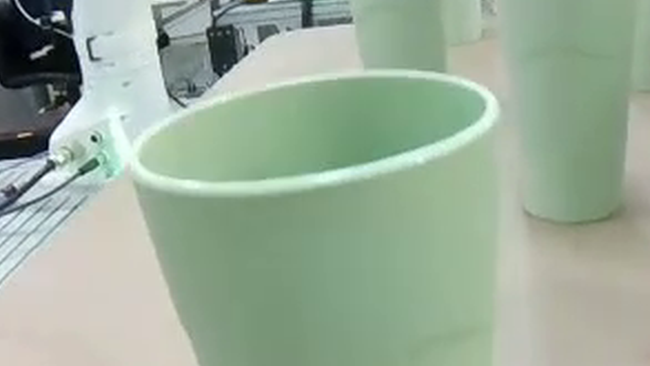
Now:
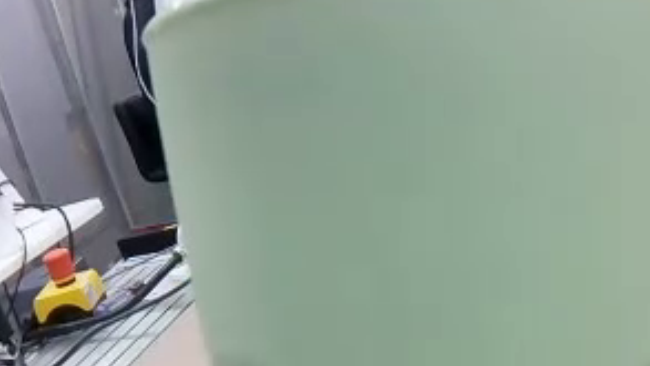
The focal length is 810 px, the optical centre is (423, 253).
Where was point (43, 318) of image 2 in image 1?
out of view
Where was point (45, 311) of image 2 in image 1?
out of view
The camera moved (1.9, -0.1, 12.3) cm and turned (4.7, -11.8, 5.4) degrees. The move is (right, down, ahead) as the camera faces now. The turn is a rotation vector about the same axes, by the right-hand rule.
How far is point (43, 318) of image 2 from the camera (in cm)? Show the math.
Match in image 1: out of view, so can't triangulate
Estimated depth ≈ 97.8 cm
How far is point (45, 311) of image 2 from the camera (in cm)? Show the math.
Match in image 1: out of view, so can't triangulate
Estimated depth ≈ 97.2 cm
